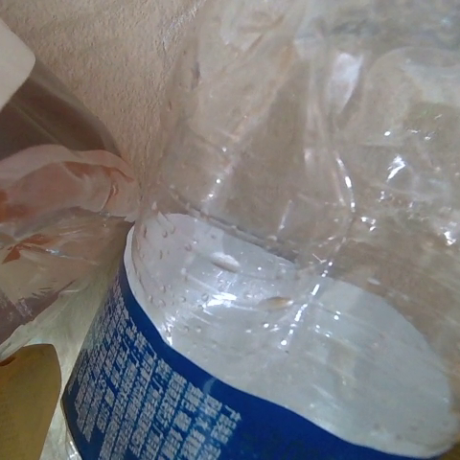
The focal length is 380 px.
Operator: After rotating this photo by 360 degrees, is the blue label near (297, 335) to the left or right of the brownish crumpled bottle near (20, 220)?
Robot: right
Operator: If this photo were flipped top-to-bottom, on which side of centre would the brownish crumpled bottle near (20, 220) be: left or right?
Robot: left
